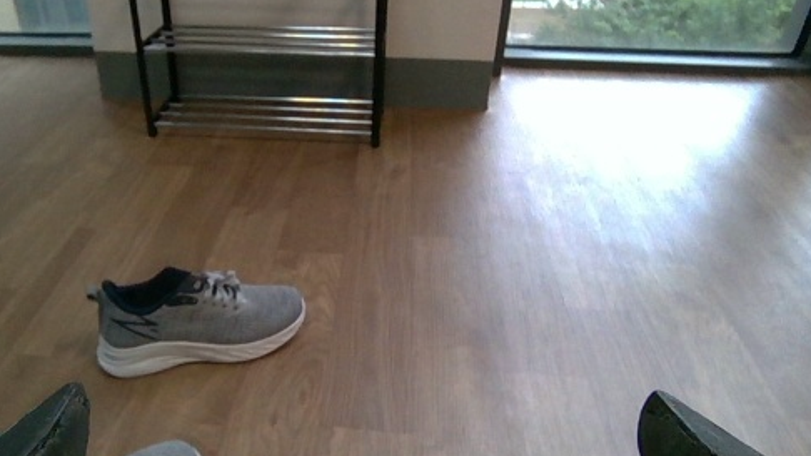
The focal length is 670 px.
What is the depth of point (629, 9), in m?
1.86
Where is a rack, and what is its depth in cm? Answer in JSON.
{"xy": [179, 101], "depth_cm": 165.7}
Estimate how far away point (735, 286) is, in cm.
99.2
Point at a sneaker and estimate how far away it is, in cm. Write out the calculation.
Pixel: (174, 318)
Endpoints: (98, 329), (303, 300)
Span in the image = √((303 − 98)² + (329 − 300)²) = 207 px
Actual span ≈ 26.5 cm
Depth = focal length × actual span ÷ span in the image = 670 × 26.5 ÷ 207 = 85.8 cm
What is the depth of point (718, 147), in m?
1.42
